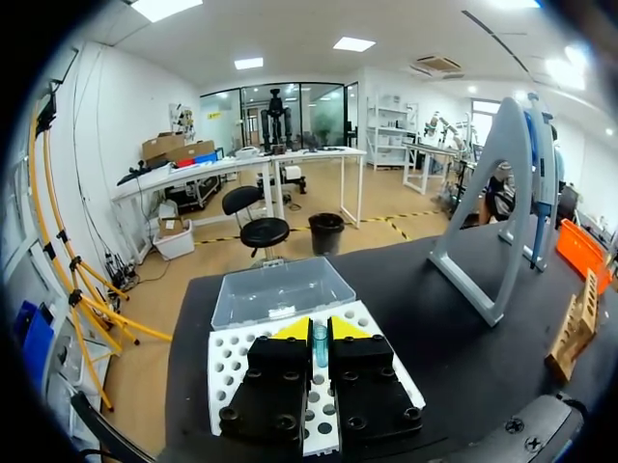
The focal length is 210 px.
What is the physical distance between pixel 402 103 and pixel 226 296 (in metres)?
5.19

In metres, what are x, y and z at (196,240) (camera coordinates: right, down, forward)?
(-1.258, -0.009, 1.835)

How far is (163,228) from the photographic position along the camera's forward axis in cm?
143.6

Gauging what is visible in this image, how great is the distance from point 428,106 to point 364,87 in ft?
5.66

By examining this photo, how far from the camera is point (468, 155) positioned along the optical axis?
2.07 metres

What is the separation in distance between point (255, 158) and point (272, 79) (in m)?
4.46

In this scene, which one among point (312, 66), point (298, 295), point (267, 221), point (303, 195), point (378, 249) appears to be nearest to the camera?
point (298, 295)

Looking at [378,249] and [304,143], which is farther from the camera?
[304,143]

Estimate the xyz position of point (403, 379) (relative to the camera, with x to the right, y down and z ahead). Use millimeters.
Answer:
(54, 89, 103)

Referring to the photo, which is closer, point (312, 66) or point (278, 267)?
point (278, 267)

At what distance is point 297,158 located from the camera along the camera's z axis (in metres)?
1.46

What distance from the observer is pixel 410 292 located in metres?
0.25

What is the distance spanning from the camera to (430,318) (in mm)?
212

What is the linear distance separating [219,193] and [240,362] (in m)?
3.56

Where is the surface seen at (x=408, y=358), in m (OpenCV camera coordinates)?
(0.092, 0.121, 0.172)

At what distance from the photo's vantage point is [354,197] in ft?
8.99

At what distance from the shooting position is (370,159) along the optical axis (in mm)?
4359

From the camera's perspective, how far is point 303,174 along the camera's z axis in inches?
151.68

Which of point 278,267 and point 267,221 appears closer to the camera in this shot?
point 278,267

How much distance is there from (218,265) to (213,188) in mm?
2021

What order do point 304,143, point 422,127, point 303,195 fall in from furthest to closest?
1. point 304,143
2. point 422,127
3. point 303,195

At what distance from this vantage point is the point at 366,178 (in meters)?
3.52

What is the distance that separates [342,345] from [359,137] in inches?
203.00
